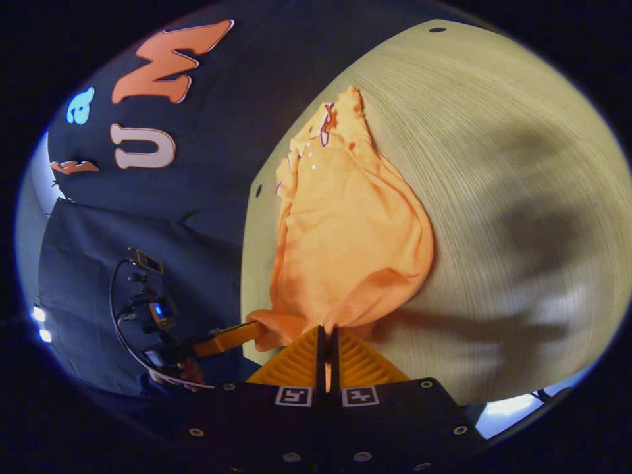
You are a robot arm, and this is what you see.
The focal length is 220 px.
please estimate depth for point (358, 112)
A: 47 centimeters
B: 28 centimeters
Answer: B
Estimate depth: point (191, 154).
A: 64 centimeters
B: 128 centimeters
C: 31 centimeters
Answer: A
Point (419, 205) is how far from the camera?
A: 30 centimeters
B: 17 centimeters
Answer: B
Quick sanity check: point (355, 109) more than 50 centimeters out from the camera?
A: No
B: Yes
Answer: A
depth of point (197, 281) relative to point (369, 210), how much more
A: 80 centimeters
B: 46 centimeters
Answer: A
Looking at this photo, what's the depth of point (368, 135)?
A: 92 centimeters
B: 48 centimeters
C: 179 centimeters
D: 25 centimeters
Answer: D
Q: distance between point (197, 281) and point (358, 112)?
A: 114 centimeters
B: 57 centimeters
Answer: A
